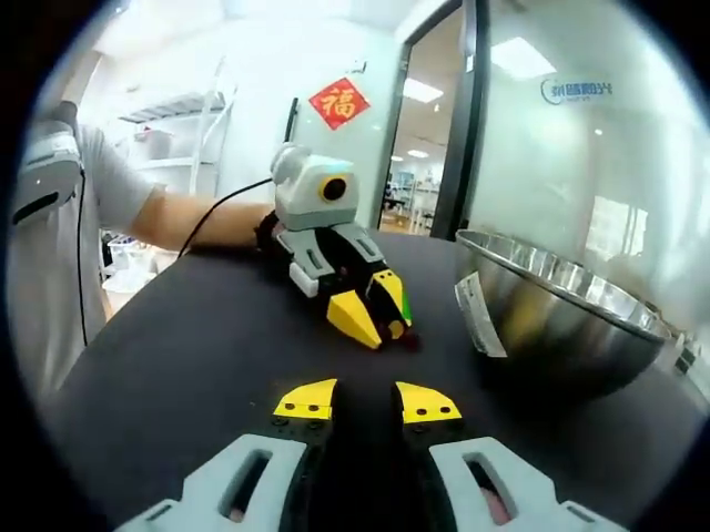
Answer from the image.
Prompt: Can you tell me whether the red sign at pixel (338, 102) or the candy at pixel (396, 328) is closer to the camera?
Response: The candy

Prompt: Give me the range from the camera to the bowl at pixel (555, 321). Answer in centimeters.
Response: 7.8 cm

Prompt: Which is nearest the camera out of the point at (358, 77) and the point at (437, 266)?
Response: The point at (437, 266)

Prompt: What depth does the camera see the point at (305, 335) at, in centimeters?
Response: 16.3 cm

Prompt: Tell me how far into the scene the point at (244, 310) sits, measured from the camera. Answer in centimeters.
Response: 17.3 cm

